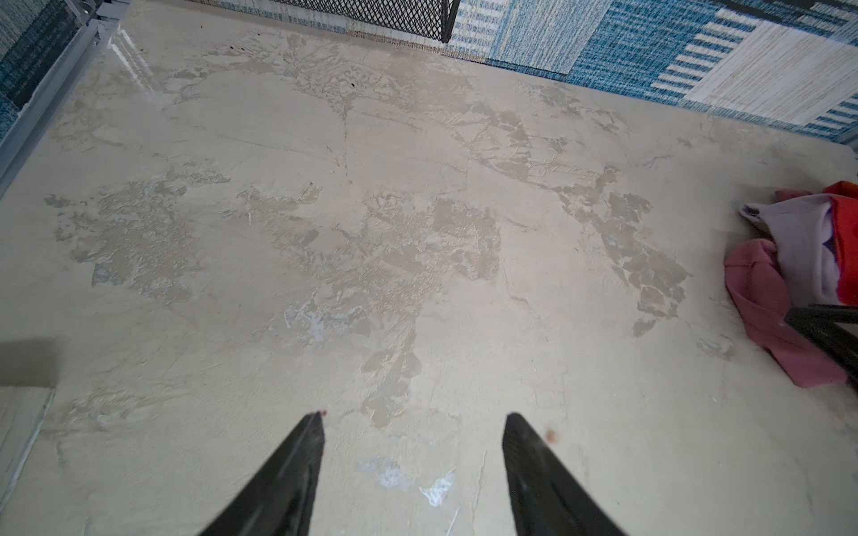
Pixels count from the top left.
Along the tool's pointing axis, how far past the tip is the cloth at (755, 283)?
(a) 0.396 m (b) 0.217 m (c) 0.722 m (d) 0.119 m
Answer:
b
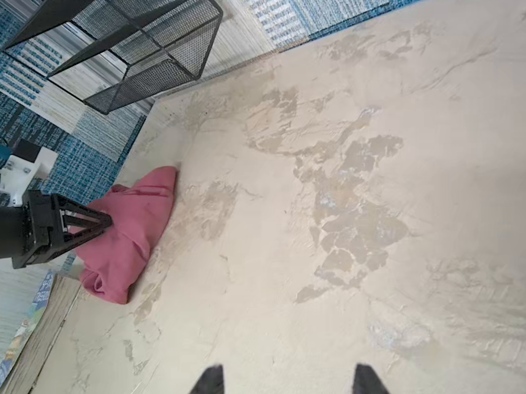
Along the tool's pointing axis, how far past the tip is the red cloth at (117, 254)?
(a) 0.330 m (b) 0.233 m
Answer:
a
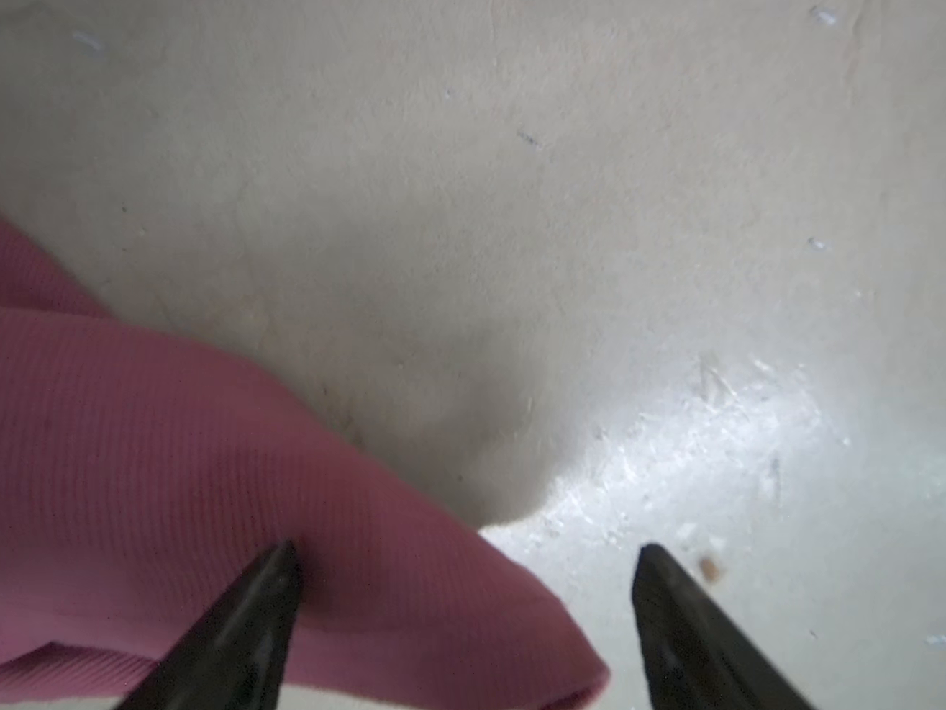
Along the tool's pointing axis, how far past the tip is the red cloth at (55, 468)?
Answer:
0.006 m
